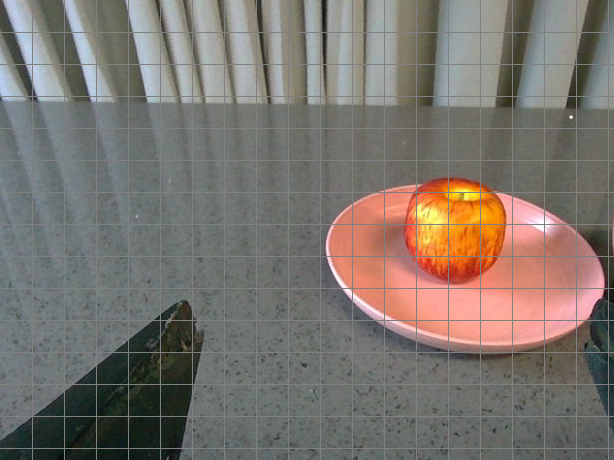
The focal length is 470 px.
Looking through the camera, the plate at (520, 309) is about 32 cm away.
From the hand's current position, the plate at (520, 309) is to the right.
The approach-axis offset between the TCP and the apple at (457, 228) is 18 cm.
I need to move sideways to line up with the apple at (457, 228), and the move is 7 cm right.
